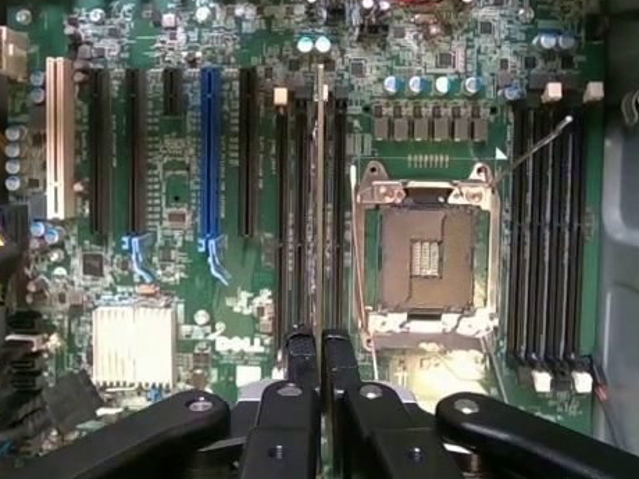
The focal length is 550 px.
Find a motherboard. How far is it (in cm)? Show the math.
Pixel: (238, 168)
Opposite edges: (6, 184), (599, 195)
Span in the image = sqrt((599 - 6)^2 + (195 - 184)^2) = 593 px
Physical span: about 31.7 cm
Distance = focal length * physical span / span in the image = 550 * 31.7 / 593 = 29.4 cm
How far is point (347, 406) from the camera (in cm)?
10.7
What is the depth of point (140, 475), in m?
0.088
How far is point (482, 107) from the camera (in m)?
0.287
